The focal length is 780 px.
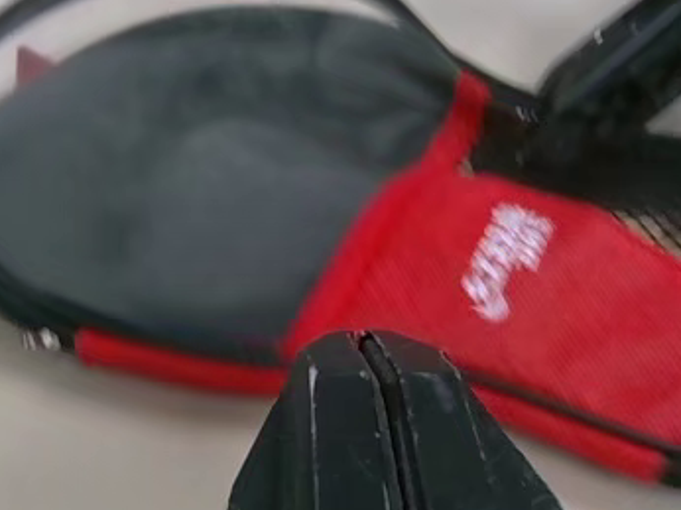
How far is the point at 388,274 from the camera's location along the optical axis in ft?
0.647

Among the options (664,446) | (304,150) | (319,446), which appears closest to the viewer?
(319,446)

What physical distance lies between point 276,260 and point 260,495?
13.6 centimetres

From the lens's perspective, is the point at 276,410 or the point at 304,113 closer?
the point at 276,410

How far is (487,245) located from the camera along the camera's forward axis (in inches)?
8.47

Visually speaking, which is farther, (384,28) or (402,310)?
(384,28)

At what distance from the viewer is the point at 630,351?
190 millimetres

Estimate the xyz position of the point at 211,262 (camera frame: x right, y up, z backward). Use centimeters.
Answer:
(-3.4, -0.2, -20.1)

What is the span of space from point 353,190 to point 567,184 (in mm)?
69

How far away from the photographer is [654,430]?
0.572 ft

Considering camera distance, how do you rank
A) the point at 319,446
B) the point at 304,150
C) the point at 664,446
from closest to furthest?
the point at 319,446 < the point at 664,446 < the point at 304,150

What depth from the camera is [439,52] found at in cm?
27.3

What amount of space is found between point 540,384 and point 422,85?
4.80 inches

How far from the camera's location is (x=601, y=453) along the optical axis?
174mm

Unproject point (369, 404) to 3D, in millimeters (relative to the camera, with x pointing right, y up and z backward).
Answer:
(3, -14, -73)

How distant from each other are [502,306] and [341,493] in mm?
139

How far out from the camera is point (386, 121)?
0.252 metres

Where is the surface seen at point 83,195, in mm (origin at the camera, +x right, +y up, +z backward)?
(-72, 16, -214)

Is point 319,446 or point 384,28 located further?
point 384,28

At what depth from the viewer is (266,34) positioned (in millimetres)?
267

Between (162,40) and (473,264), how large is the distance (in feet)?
0.439

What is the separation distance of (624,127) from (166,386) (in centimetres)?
16.1

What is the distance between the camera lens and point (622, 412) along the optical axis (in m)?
0.177
